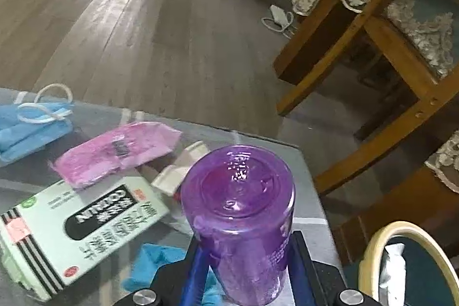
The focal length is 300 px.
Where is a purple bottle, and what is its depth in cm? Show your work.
Position in the image: (237, 193)
Edges: (203, 247), (294, 199)
Span in the image = sqrt((294 - 203)^2 + (247 - 199)^2) = 103 px
Actual span: about 3.2 cm
Distance = focal length * actual span / span in the image = 300 * 3.2 / 103 = 9.3 cm
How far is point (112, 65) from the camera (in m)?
0.660
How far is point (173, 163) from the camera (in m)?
0.287
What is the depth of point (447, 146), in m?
0.456
